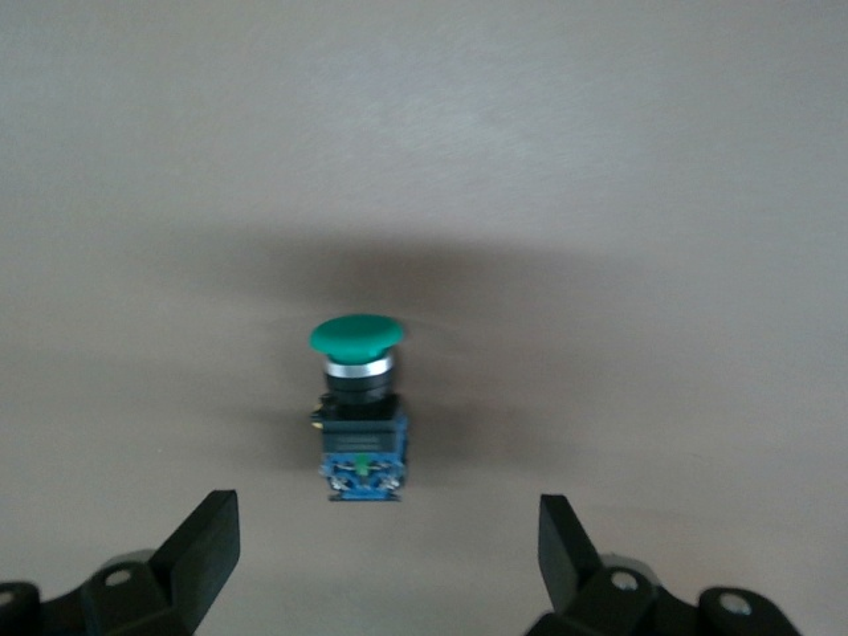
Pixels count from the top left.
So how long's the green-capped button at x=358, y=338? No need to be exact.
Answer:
38 millimetres
